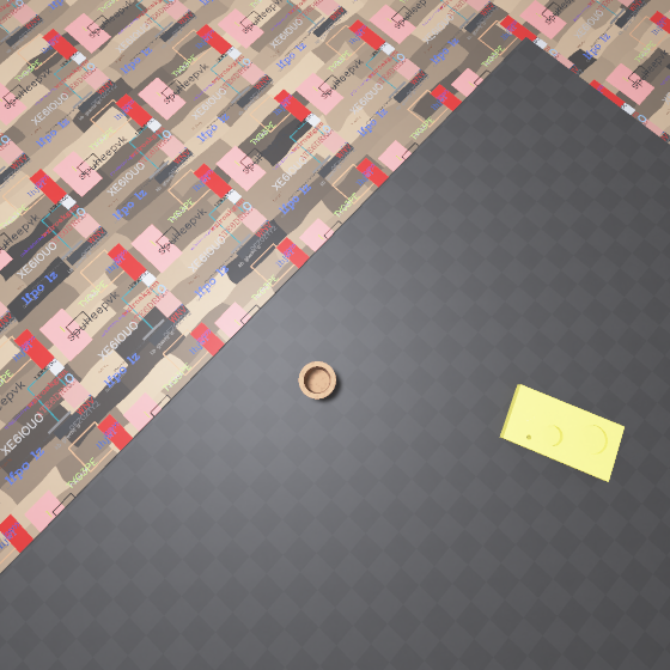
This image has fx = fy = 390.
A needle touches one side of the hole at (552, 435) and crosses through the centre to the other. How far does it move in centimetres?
2 cm
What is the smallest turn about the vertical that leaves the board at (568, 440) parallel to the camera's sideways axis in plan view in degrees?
23 degrees
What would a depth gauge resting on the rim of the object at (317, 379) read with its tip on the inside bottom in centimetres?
2 cm
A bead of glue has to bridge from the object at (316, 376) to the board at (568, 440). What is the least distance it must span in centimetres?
17 cm
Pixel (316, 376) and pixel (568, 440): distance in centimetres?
25 cm
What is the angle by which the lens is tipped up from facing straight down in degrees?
9 degrees
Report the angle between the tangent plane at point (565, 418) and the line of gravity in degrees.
90 degrees
